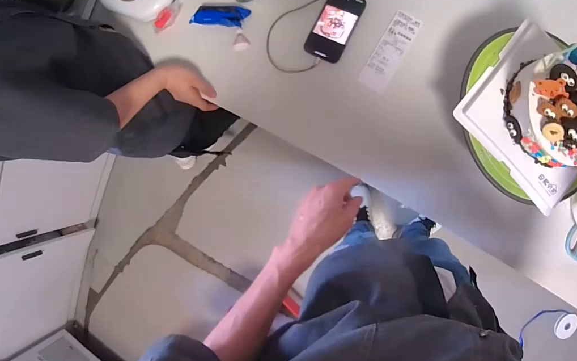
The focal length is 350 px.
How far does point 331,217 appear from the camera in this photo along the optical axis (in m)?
0.453

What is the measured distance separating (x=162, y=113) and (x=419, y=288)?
610 mm

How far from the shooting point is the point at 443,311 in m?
0.383

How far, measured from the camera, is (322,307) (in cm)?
43.6

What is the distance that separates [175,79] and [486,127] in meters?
0.565

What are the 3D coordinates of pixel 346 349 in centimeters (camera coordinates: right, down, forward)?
(4.8, 14.1, 26.6)

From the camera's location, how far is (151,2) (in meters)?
0.658

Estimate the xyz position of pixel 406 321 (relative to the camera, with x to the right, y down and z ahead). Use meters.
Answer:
(0.118, 0.140, 0.315)

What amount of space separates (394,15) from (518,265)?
0.562 metres

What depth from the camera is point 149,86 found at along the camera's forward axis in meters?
0.618

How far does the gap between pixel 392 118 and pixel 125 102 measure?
0.497m

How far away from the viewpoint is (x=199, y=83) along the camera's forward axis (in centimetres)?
66.0

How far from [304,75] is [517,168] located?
0.414 m

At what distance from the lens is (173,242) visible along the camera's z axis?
1.594 metres

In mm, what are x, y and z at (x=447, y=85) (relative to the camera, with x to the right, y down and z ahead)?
(296, -180, 588)

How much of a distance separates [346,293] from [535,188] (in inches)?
13.31

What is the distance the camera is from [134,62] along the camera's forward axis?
655 mm

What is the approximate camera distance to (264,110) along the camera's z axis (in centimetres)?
66.8
